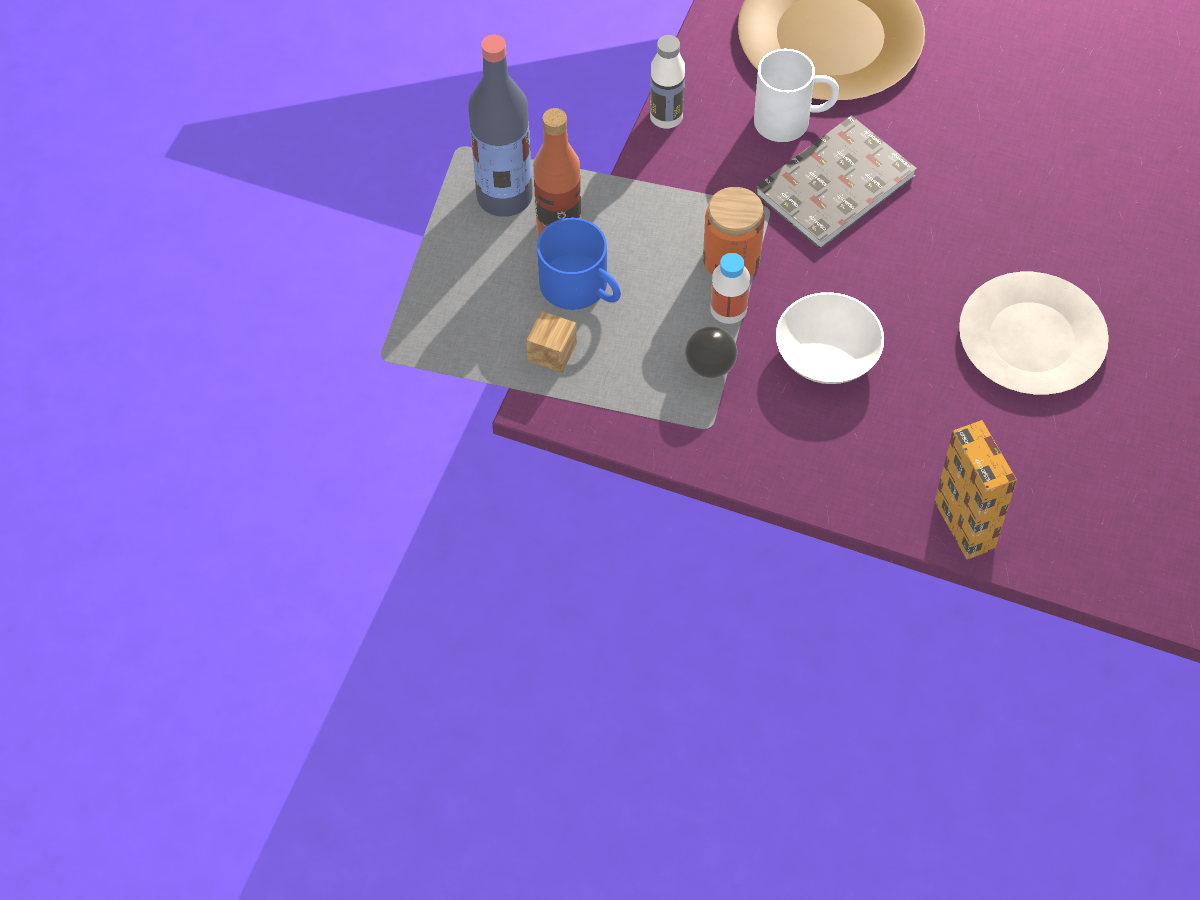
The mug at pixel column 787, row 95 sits 9.4 feet from the camera.
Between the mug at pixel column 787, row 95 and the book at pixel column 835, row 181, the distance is 0.4 feet.
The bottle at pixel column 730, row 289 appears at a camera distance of 9.0 feet.
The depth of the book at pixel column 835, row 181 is 9.5 feet.
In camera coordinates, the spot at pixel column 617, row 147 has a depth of 13.3 feet.
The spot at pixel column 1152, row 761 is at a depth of 11.2 feet.
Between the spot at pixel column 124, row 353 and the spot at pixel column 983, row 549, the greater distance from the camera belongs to the spot at pixel column 124, row 353.
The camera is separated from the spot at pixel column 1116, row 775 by 11.2 feet.
